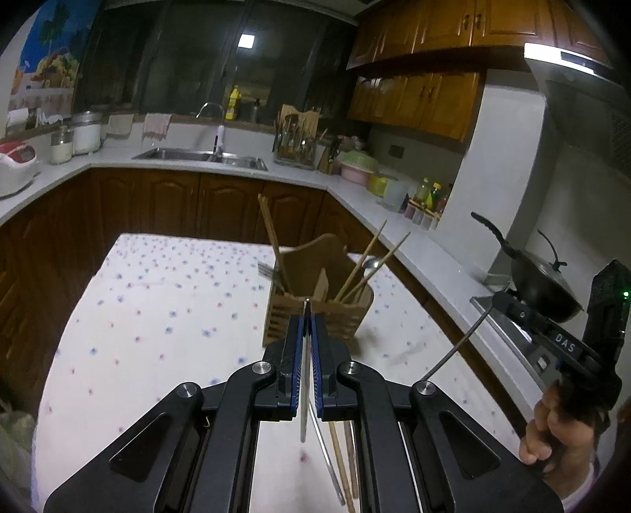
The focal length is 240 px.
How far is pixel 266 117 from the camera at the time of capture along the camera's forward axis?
63.80 inches

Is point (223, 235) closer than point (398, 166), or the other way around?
point (223, 235)

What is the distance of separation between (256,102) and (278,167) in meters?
0.584

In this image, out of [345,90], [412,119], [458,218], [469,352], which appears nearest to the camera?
[469,352]

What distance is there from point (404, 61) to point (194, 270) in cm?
144.7

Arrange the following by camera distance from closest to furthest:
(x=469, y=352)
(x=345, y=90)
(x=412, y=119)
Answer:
1. (x=469, y=352)
2. (x=412, y=119)
3. (x=345, y=90)

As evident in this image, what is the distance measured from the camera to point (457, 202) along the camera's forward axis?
850mm

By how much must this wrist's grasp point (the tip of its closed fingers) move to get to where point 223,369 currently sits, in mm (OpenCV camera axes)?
(-116, 124, 183)

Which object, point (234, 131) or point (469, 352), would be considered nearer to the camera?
point (469, 352)

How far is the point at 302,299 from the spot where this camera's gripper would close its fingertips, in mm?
198

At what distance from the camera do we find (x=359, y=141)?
1810 mm

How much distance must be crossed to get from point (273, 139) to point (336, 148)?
45.8cm

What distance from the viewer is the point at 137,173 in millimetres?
1012

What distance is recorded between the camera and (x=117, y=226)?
44.01 inches

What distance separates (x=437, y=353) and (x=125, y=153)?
1779mm

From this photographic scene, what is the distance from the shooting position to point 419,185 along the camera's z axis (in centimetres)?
123.1

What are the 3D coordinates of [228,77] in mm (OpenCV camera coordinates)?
(-575, -1379, 1401)

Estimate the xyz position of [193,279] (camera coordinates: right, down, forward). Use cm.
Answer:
(-22.4, 4.2, 46.0)

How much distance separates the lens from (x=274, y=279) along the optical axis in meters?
0.310

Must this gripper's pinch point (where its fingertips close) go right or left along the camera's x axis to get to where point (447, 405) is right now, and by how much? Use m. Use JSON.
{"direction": "right", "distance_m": 0.041}

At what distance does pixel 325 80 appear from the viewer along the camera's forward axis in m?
1.586

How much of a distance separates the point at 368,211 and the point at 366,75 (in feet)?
4.046

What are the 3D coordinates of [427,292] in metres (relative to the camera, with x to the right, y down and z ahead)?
(0.351, 0.094, 0.627)

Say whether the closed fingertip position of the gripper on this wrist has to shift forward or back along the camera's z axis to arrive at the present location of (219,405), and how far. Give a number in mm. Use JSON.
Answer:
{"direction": "back", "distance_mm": 75}

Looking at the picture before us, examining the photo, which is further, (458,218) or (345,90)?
(345,90)

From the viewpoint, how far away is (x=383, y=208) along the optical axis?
1.213m

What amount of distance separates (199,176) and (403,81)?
50.25 inches
